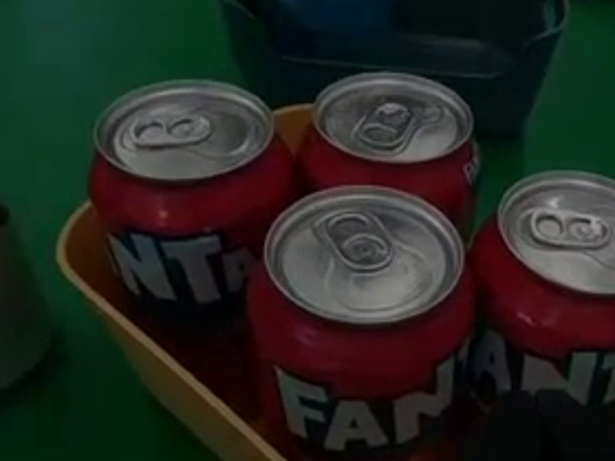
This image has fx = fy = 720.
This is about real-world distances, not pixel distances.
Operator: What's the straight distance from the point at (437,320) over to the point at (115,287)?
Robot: Roughly 13.3 cm.
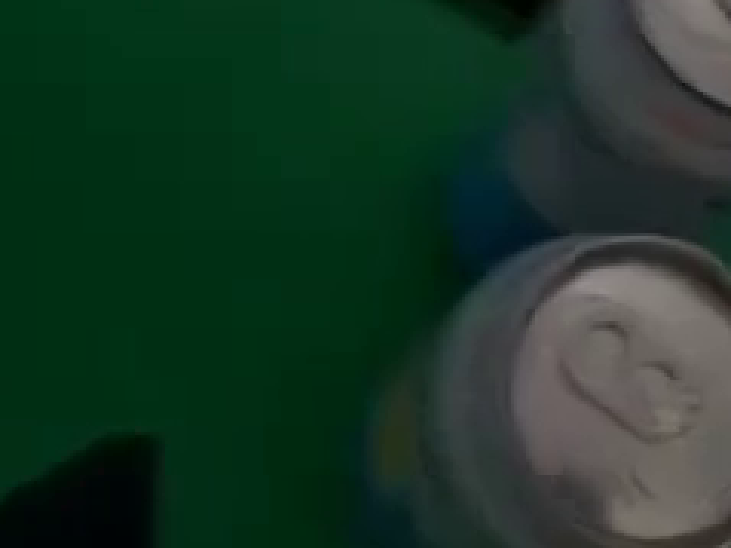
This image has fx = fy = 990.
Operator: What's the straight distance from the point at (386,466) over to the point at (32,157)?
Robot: Roughly 13.9 cm.
